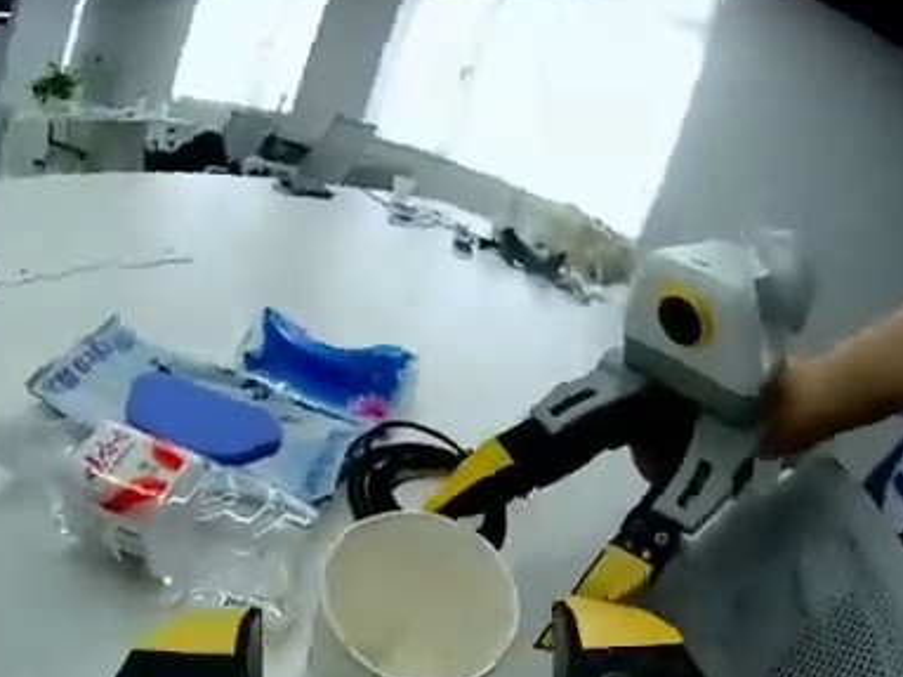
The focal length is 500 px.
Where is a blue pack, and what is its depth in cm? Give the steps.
Position in the image: (324, 352)
Endpoints: (249, 344), (404, 391)
Span in the image = √((404 - 249)² + (391 - 344)²) = 162 px
Physical span ≈ 13.0 cm
Depth = focal length × physical span / span in the image = 500 × 13.0 / 162 = 40.1 cm
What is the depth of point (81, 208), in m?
0.643
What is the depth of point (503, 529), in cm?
30.9
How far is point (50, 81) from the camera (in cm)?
228.8
